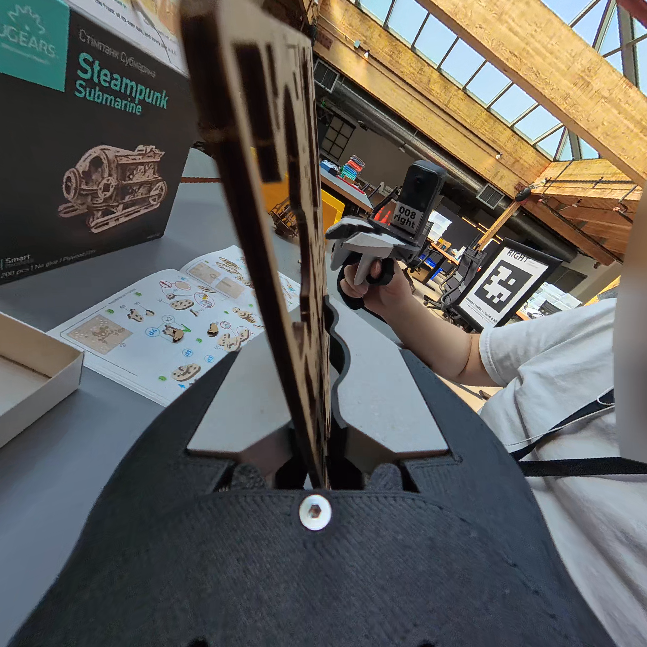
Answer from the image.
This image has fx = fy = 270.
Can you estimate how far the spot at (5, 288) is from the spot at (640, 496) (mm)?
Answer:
531 mm
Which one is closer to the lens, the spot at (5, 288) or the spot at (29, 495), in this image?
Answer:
the spot at (29, 495)
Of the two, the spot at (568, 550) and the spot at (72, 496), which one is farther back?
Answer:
the spot at (568, 550)
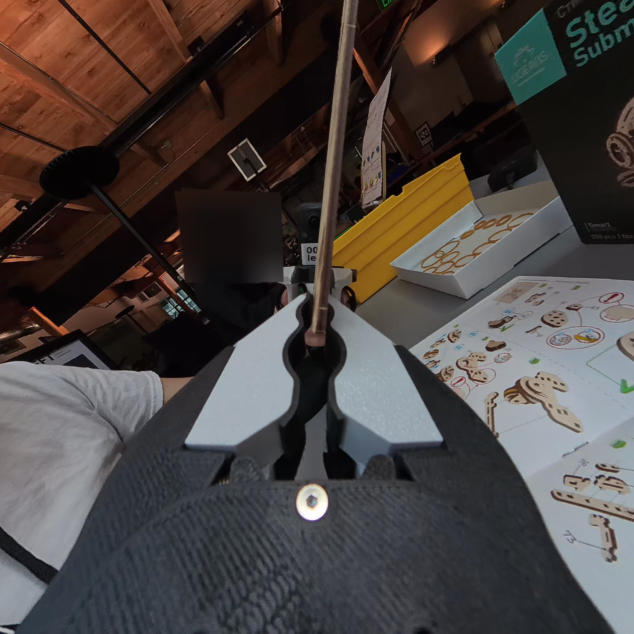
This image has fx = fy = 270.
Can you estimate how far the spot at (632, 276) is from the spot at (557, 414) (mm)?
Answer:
127 mm
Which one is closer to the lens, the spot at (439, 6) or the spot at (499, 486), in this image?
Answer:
the spot at (499, 486)
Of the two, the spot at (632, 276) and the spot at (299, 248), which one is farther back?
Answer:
the spot at (299, 248)
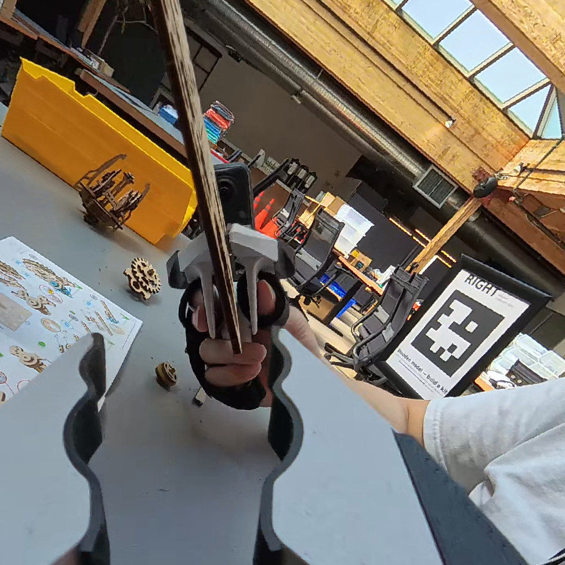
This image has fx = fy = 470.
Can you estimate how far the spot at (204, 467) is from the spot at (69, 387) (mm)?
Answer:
233 mm
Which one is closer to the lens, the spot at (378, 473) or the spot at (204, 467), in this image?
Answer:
the spot at (378, 473)
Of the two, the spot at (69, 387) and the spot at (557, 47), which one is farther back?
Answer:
the spot at (557, 47)
